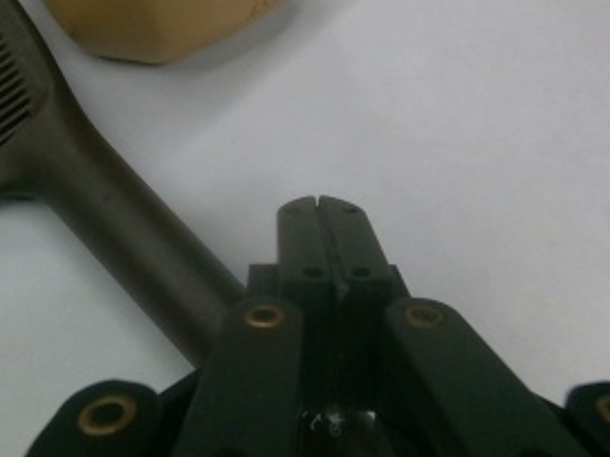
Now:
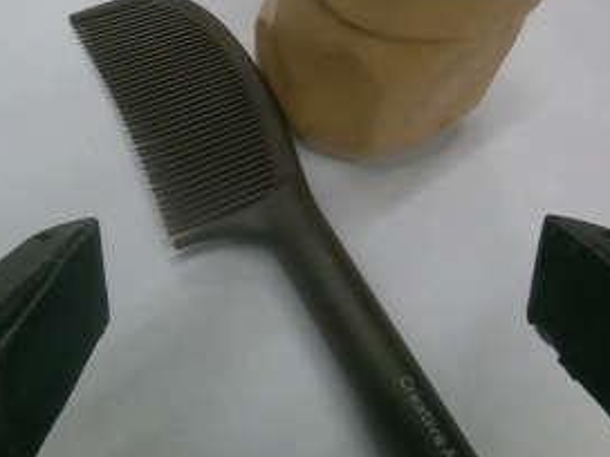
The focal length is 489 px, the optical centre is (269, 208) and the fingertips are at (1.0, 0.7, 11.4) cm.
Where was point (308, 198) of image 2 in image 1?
[79, 119]
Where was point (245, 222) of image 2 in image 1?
out of view
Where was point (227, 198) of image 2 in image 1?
out of view
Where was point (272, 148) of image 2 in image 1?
[19, 64]
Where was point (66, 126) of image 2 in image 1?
out of view
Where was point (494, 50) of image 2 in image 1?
out of view
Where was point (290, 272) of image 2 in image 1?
[71, 221]
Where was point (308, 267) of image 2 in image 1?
[86, 213]
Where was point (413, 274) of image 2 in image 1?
[249, 192]
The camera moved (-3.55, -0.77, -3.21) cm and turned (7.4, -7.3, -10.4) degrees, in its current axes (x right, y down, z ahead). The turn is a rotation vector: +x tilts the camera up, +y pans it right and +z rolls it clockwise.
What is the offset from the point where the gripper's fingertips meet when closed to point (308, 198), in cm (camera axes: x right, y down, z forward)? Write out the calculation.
Match in image 1: (79, 119)
Lens distortion: small
With the camera's turn undone = (79, 119) rotated by (-7.4, 7.3, 10.4) degrees = (162, 160)
Parallax in x = 162 - 308 = -146 px
Pixels from centre = 162 - 269 = -107 px
Depth = (focal length * move right - pixels from centre * move ahead) / parallax = (489 * (-3.55) - (-107) * (-3.21)) / (-146) = (-1735.95 - 343.47) / (-146) = -2079.42 / (-146) = 14.2 cm
Right of the camera = (x - centre x) * depth / focal length = (308 - 269) * 14.2 / 489 = 1.1 cm
Down from the camera = (y - centre y) * depth / focal length = (198 - 208) * 14.2 / 489 = -0.3 cm
From the fingertips = (right, down, depth) - fingertips = (1.1, -0.3, 14.2) - (1.0, 0.7, 11.4) = (0.1, -1.0, 2.8) cm
Between the fingers? no
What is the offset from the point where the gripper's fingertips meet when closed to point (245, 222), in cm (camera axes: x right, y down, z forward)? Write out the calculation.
Match in image 1: out of view, so can't triangulate
Depth by eye: about 14.5 cm
Right of the camera = (x - centre x) * depth / focal length = (245 - 269) * 14.5 / 489 = -0.7 cm
Down from the camera = (y - centre y) * depth / focal length = (222 - 208) * 14.5 / 489 = 0.4 cm
From the fingertips = (right, down, depth) - fingertips = (-0.7, 0.4, 14.5) - (1.0, 0.7, 11.4) = (-1.7, -0.3, 3.1) cm
Between the fingers? no
